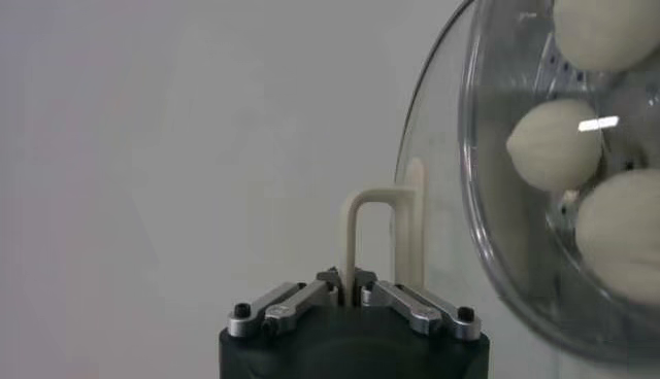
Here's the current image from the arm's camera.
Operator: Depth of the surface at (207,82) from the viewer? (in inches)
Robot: 19.8 in.
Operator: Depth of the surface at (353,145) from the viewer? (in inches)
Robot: 20.6 in.
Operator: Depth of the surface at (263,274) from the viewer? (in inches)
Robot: 20.7 in.
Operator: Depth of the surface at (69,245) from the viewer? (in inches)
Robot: 20.4 in.
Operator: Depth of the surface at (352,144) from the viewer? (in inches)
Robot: 20.6 in.
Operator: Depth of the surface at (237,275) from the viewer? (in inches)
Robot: 20.5 in.
